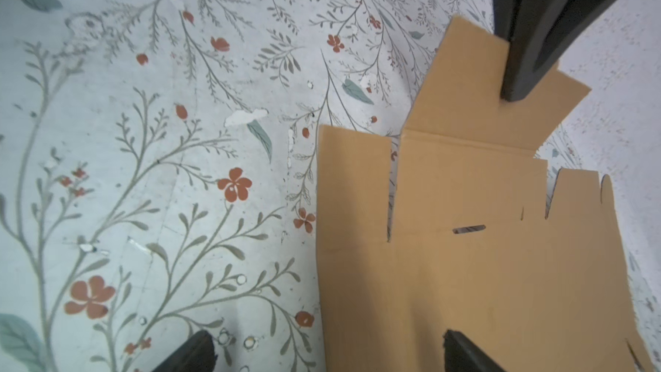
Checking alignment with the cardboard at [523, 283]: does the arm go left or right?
right
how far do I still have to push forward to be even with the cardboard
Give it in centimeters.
9.7 centimeters
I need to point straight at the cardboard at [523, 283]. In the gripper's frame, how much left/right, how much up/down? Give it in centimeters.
16.0 centimeters to the right / 5.9 centimeters down
